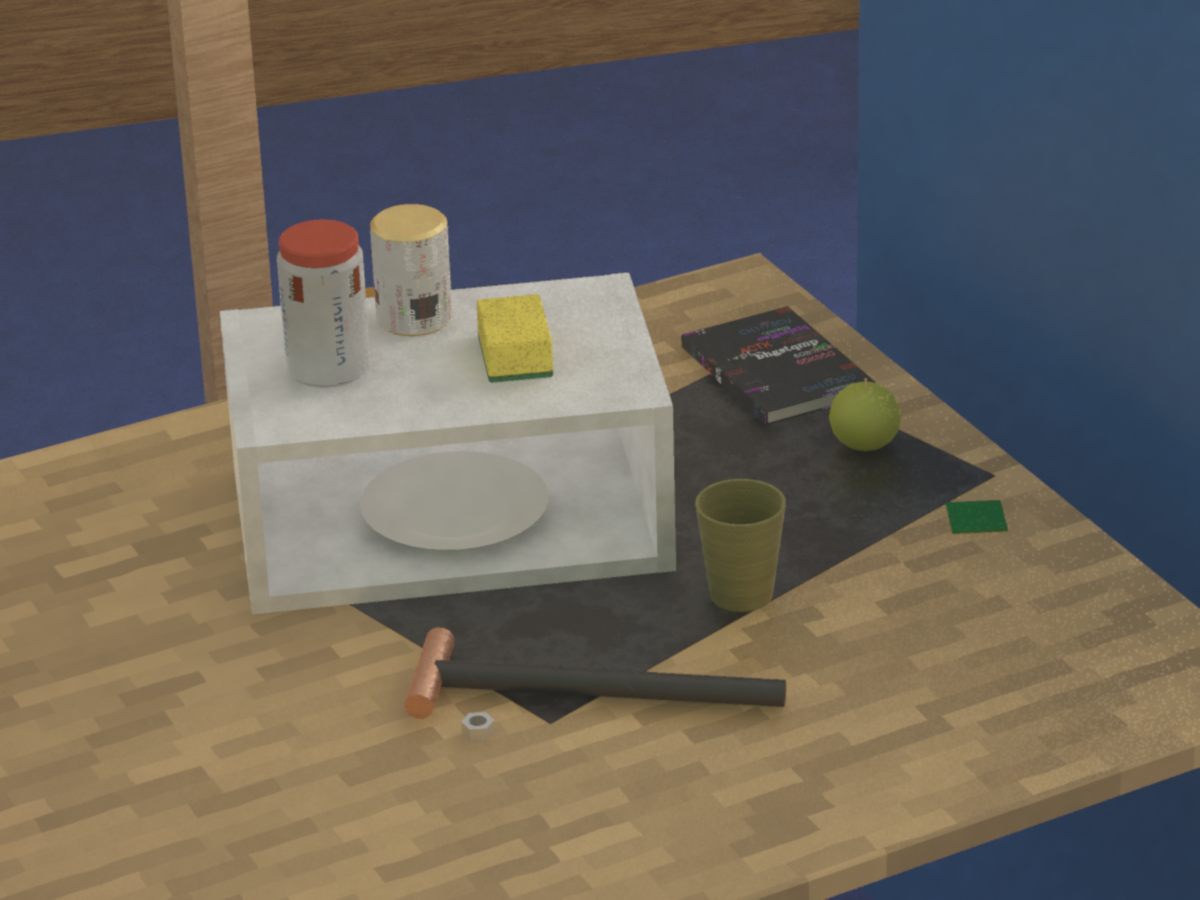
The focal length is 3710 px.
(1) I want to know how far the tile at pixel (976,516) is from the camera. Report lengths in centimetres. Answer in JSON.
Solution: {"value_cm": 363}
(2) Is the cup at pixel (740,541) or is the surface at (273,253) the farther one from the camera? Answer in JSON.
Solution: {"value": "surface at (273,253)"}
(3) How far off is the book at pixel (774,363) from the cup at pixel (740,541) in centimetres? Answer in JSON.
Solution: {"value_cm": 47}
